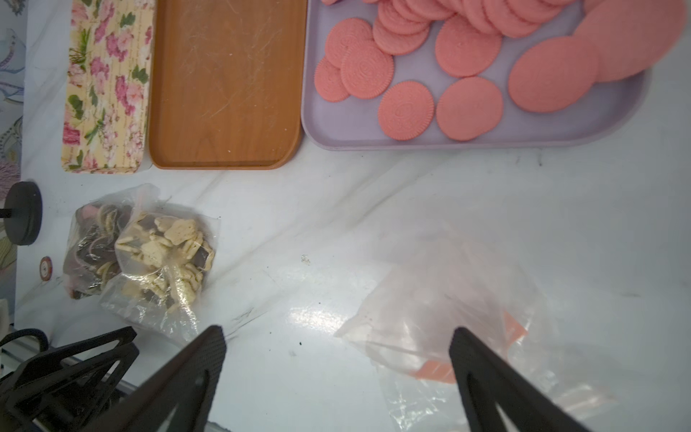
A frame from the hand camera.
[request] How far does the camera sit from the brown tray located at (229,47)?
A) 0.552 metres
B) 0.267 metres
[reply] B)
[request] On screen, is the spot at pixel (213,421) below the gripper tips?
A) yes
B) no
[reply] A)
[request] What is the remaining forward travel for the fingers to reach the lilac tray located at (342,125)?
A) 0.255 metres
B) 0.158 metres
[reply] B)
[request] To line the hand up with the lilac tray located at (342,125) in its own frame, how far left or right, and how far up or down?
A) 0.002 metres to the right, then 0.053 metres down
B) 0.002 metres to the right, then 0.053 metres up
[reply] B)
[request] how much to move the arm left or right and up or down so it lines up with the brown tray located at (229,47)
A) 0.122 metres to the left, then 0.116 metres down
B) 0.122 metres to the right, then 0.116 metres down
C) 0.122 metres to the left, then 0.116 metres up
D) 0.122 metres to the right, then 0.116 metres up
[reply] C)
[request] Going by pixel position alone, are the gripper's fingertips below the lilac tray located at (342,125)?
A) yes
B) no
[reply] A)
